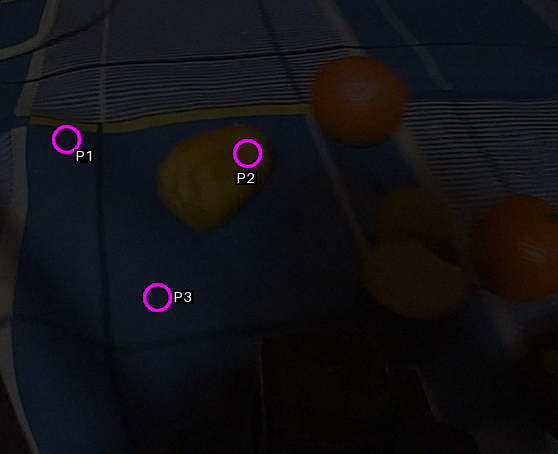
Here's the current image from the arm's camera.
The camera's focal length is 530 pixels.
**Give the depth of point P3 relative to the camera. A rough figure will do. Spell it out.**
one hundred sixty-nine millimetres

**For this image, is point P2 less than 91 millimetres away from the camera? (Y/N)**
N

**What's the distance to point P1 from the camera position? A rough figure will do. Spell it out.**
two hundred eight millimetres

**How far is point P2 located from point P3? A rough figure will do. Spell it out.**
sixty millimetres

